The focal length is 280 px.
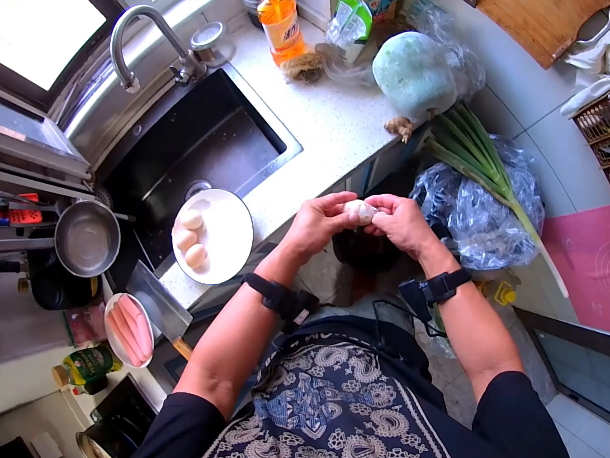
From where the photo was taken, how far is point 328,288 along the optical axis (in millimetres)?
1302

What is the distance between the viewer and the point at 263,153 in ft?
2.718

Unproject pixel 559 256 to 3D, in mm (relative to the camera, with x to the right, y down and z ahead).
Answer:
(794, 74, 594)

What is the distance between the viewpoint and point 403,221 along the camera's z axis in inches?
15.47

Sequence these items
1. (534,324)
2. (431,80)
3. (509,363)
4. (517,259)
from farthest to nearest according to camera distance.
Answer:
(534,324)
(517,259)
(431,80)
(509,363)

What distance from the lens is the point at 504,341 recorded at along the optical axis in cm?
26.5

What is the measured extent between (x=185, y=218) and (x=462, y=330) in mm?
572

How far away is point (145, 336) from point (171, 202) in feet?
1.529

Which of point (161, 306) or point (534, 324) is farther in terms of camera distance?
point (534, 324)

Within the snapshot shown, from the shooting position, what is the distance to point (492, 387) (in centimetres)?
24.1

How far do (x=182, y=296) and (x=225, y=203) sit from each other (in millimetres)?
245

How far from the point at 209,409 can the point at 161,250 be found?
73.2 cm

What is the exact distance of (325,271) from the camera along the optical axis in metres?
1.314

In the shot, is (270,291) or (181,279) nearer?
(270,291)

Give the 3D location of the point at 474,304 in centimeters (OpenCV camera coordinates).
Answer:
(22.4, 10.0, 31.1)

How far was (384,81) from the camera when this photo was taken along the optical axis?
1.609ft

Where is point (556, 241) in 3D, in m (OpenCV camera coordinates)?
(0.758, 0.026, 0.585)

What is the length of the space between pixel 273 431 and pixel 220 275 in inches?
15.53

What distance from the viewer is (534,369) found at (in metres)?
1.021

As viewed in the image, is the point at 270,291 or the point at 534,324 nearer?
the point at 270,291

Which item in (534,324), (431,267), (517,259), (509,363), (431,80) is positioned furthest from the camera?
(534,324)

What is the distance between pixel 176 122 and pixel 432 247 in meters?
0.764

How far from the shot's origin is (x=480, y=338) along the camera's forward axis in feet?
0.946
